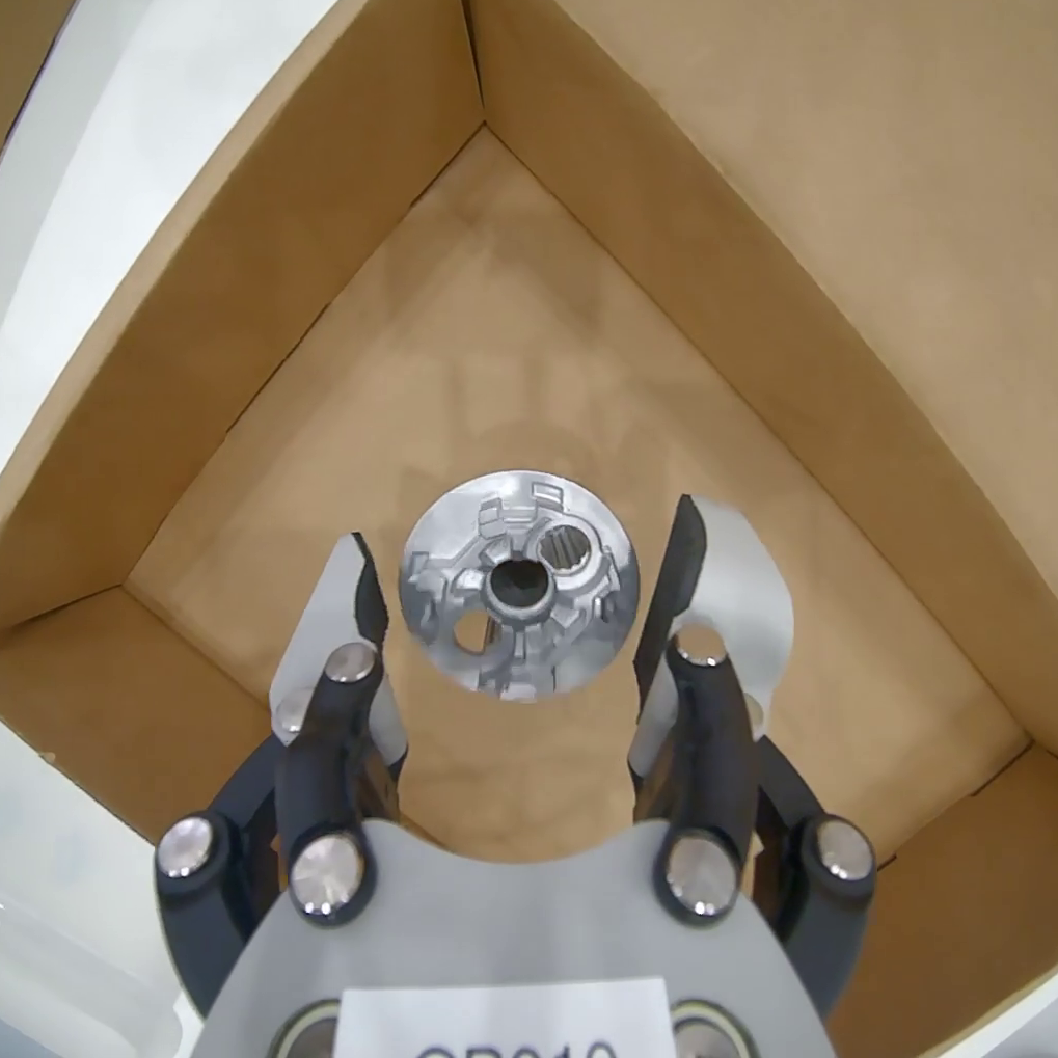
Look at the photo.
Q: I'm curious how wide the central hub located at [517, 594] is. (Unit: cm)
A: About 1.4 cm.
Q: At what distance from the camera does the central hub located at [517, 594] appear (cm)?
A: About 11.3 cm.
